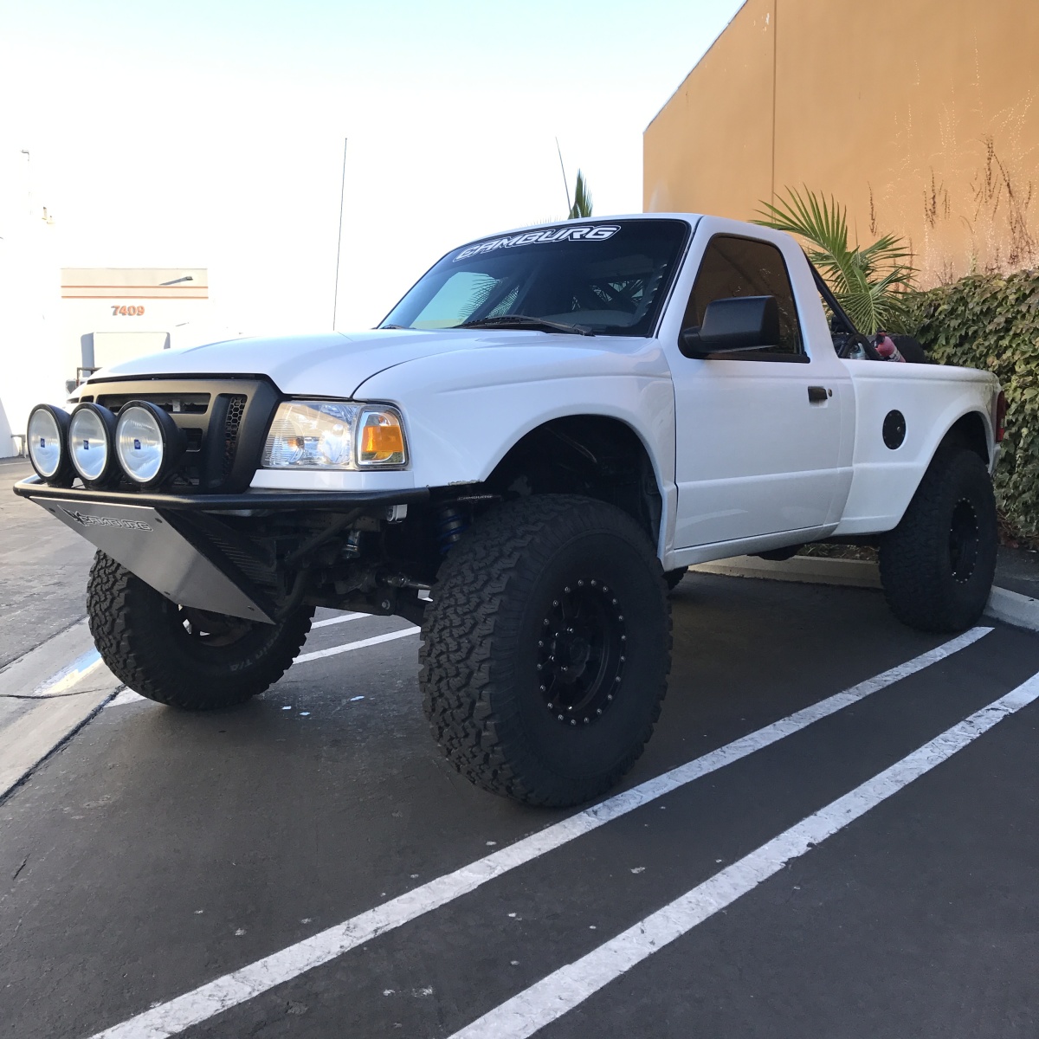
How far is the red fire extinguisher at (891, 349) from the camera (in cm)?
526.6
